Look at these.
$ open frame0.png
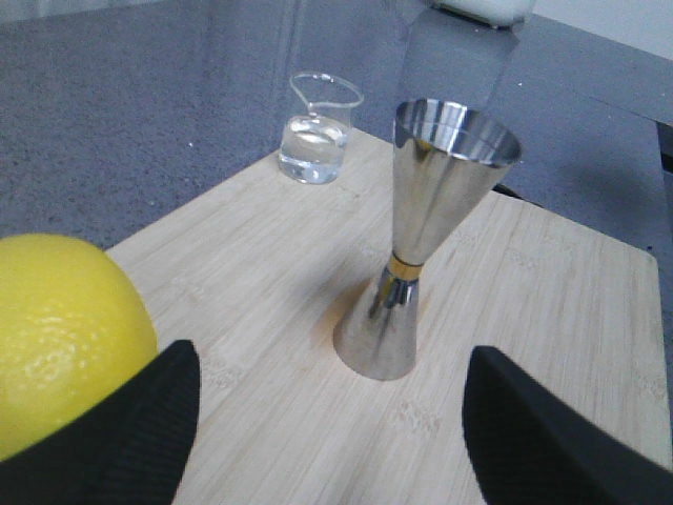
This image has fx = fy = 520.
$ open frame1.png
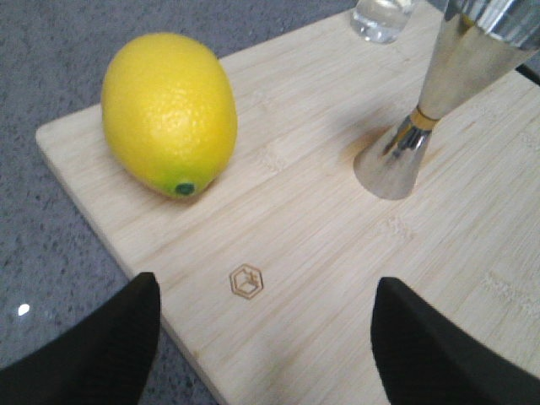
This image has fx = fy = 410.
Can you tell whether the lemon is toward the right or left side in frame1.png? Left
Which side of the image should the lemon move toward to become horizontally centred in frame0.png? Right
